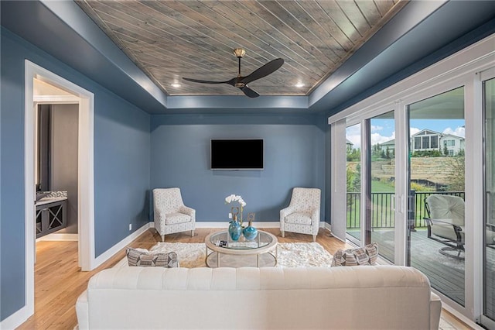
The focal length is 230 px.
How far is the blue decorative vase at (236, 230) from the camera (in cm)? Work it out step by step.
Edges: (235, 215), (234, 241)
Actual size ≈ 36.2 cm
Apparent size = √((235 − 234)² + (241 − 215)²) = 26 px
Distance = focal length × actual size ÷ apparent size = 230 × 36.2 ÷ 26 = 320.2 cm
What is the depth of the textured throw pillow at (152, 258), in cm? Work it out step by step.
Edges: (126, 257), (178, 259)
Actual size ≈ 37.3 cm
Apparent size = √((178 − 126)² + (259 − 257)²) = 52 px
Distance = focal length × actual size ÷ apparent size = 230 × 37.3 ÷ 52 = 165.0 cm
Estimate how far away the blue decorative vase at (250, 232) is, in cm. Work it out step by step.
Edges: (245, 226), (254, 239)
Actual size ≈ 21.6 cm
Apparent size = √((254 − 245)² + (239 − 226)²) = 16 px
Distance = focal length × actual size ÷ apparent size = 230 × 21.6 ÷ 16 = 310.5 cm
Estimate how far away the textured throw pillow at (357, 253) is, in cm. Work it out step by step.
Edges: (333, 256), (378, 254)
Actual size ≈ 34.1 cm
Apparent size = √((378 − 333)² + (256 − 254)²) = 45 px
Distance = focal length × actual size ÷ apparent size = 230 × 34.1 ÷ 45 = 174.3 cm
